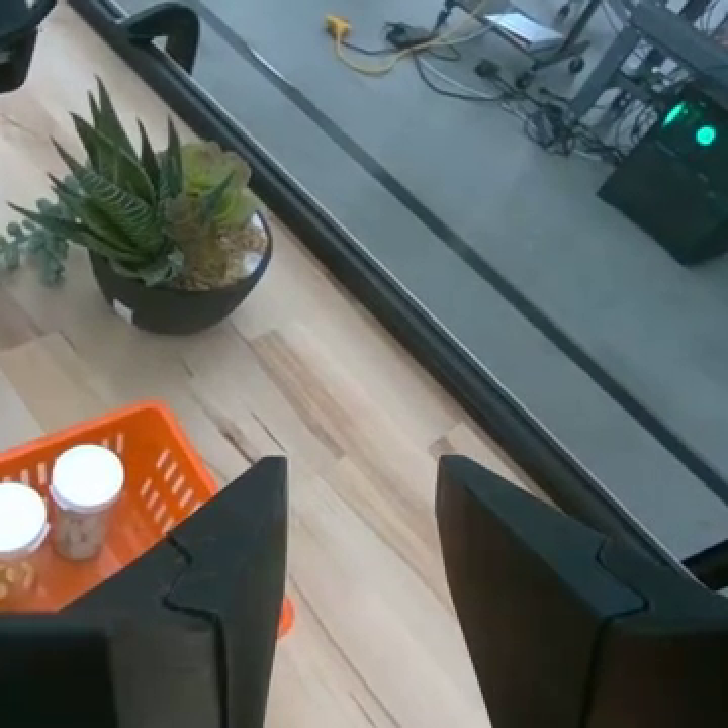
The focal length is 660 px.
Please check if the pill bottle at (85, 486)'s width goes beyond 1 cm. Answer yes or no.
yes

How far is the potted green plant from where the picture was taken?
about 30.7 cm

How far do you reckon the pill bottle at (85, 486) is from the dark pot at (162, 310)?
about 12.6 cm

